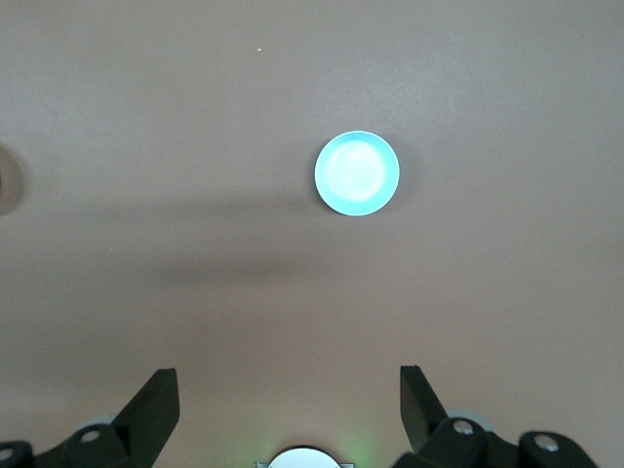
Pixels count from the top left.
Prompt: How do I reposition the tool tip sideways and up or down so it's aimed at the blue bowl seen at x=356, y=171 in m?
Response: Slide 0.079 meters to the right and 0.109 meters up.

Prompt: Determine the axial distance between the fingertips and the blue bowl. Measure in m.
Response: Estimated 0.427 meters.

